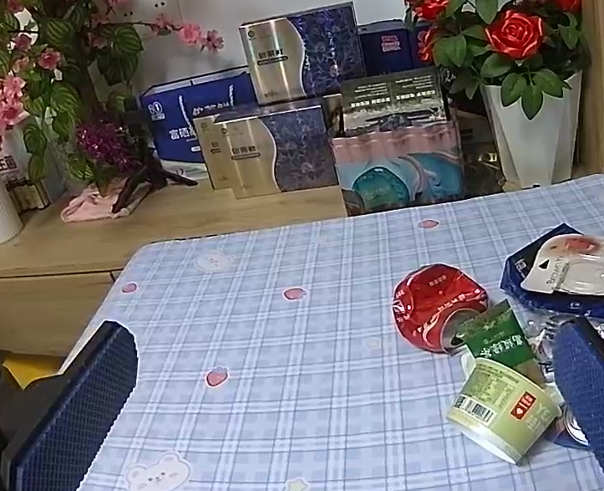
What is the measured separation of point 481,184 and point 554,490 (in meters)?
0.606

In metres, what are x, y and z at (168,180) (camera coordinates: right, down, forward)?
(-0.312, -0.146, 1.165)

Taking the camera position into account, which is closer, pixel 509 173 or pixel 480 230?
pixel 480 230

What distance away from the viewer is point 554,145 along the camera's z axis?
2.417 feet

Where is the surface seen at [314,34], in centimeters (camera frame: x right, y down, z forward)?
(1.9, -37.6, 86.8)

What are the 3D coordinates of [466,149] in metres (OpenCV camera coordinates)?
(0.324, -0.186, 0.966)

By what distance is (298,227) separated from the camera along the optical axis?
810mm

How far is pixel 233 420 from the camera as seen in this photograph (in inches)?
19.52

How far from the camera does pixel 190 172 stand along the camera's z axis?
1.139 metres

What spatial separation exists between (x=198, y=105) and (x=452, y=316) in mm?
768

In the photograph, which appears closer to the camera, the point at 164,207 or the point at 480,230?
the point at 480,230

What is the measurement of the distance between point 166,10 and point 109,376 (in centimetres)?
112.5

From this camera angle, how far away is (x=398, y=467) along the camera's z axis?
0.407m

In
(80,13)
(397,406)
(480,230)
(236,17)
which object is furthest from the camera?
(236,17)

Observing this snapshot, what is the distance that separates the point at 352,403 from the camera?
0.482 m

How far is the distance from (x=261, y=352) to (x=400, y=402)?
0.178 metres

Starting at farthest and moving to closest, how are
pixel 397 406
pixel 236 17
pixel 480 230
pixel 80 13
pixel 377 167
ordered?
pixel 236 17, pixel 80 13, pixel 377 167, pixel 480 230, pixel 397 406

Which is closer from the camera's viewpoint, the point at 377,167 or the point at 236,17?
the point at 377,167

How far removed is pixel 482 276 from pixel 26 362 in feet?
3.656

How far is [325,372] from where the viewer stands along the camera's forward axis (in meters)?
0.527

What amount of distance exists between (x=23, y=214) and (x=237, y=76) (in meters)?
0.709

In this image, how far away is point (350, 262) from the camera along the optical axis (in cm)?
69.6

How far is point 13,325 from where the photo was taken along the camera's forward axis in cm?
107.7
